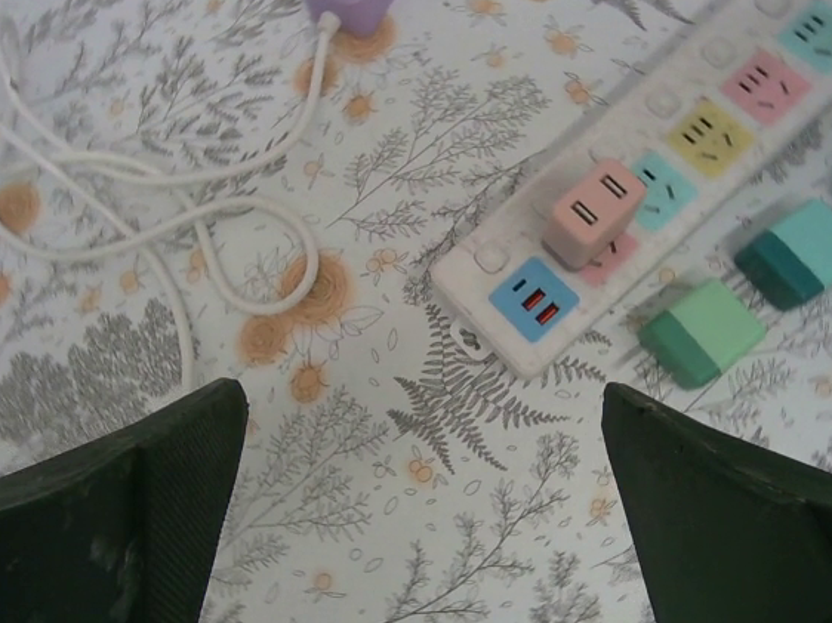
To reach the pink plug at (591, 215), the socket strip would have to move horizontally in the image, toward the left.
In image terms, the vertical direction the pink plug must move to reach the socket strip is up.
